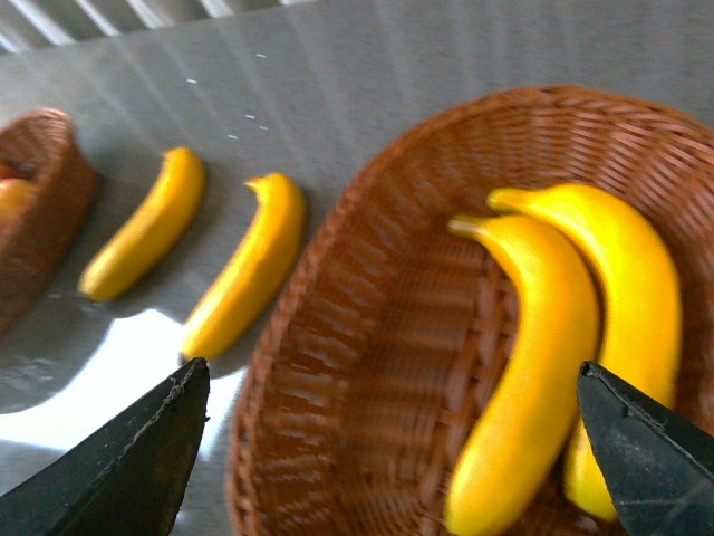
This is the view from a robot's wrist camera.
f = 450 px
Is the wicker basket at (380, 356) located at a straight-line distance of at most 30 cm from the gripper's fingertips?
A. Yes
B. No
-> A
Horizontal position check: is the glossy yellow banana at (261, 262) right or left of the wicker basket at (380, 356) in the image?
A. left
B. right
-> A
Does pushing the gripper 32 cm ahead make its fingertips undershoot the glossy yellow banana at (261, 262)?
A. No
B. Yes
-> A
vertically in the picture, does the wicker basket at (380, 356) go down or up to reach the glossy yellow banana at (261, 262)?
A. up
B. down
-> A
